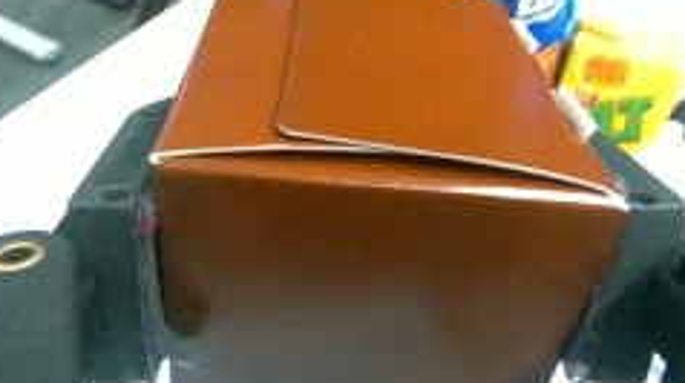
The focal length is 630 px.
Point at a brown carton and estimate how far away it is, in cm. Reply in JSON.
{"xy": [387, 211], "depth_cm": 7.4}
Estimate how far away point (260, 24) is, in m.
0.112
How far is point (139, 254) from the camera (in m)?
0.076
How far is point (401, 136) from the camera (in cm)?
7.7
